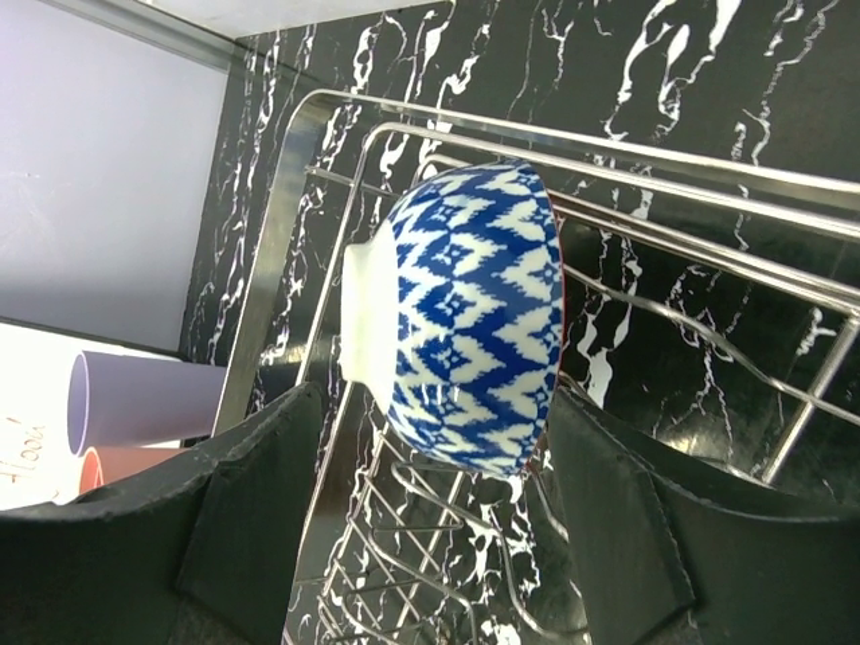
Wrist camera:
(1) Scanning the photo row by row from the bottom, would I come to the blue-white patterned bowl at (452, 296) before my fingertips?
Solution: No.
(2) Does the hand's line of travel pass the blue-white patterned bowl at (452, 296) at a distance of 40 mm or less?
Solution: Yes.
